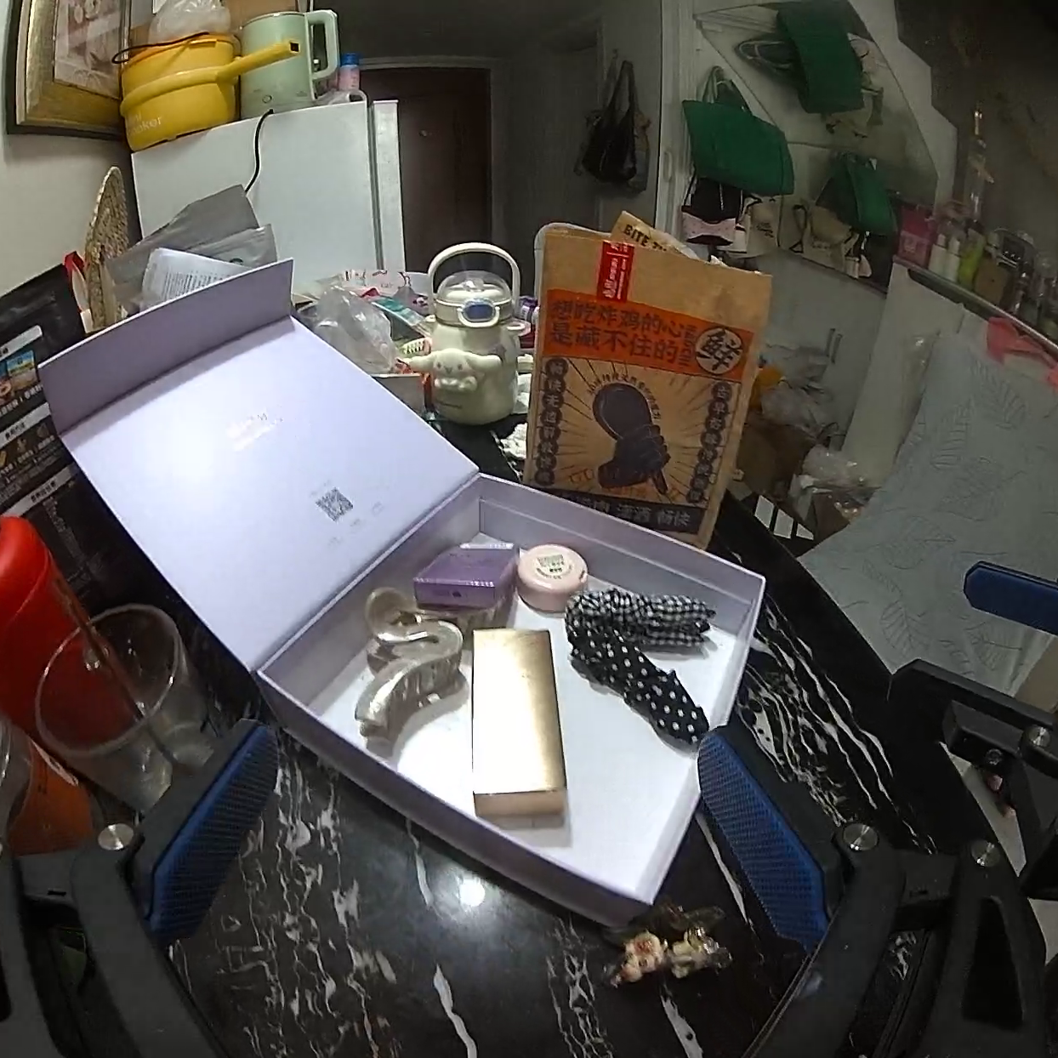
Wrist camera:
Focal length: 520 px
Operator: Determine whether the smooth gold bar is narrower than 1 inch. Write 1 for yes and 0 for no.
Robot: 0
